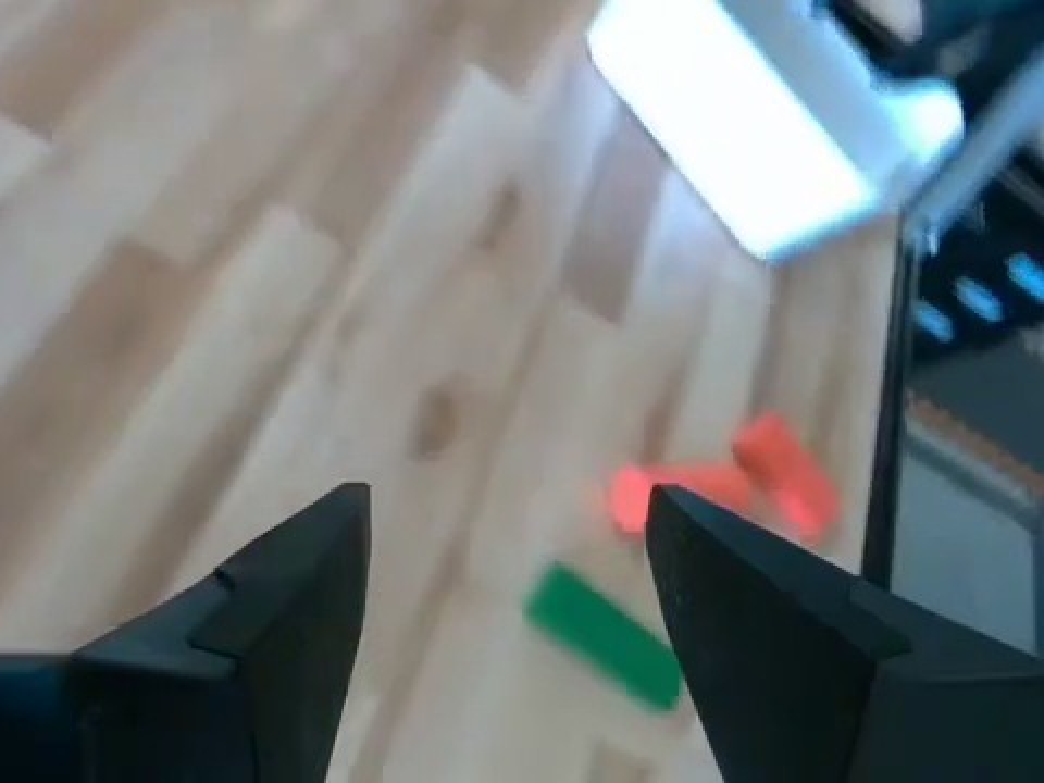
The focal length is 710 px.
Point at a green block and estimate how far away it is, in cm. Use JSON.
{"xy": [570, 610], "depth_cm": 29.8}
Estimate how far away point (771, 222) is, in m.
0.42
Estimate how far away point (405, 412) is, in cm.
31.1
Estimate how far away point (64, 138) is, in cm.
28.9
